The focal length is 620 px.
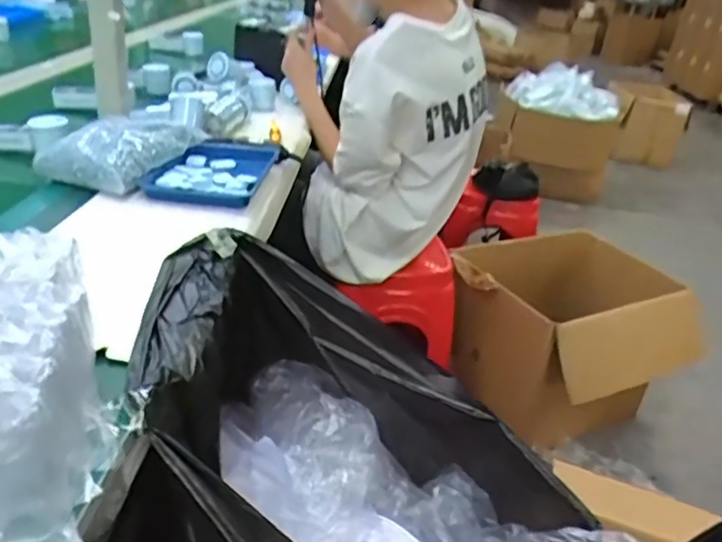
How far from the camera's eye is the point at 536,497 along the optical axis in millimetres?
719

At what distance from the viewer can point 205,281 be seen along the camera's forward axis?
69.4 centimetres

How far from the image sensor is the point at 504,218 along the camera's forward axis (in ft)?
6.180

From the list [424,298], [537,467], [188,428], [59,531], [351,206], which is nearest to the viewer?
[59,531]

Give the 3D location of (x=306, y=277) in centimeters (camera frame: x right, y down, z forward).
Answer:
(-7.1, 0.8, 80.5)

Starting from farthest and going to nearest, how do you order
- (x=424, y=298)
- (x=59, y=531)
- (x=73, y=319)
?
(x=424, y=298) > (x=73, y=319) > (x=59, y=531)

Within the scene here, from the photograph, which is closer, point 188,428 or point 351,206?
point 188,428

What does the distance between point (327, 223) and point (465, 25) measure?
46.8 cm

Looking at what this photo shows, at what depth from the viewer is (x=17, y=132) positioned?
999 mm

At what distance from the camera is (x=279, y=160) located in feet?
3.507

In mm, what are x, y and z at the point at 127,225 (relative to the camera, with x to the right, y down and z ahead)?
(-325, -64, 863)

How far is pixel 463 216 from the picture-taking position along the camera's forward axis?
1964mm

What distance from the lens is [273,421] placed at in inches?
33.46

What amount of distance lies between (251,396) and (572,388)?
0.817 m

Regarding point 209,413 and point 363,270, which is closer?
point 209,413

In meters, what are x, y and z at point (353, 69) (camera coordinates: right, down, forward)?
(-0.013, -0.375, 1.155)

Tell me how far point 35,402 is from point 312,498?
15.09 inches

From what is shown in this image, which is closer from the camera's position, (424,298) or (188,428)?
(188,428)

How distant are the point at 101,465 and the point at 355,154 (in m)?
0.882

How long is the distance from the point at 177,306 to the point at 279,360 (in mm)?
304

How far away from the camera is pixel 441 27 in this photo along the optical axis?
3.771 ft

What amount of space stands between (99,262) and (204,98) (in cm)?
61.1

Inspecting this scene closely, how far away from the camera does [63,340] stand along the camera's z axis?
1.431 ft
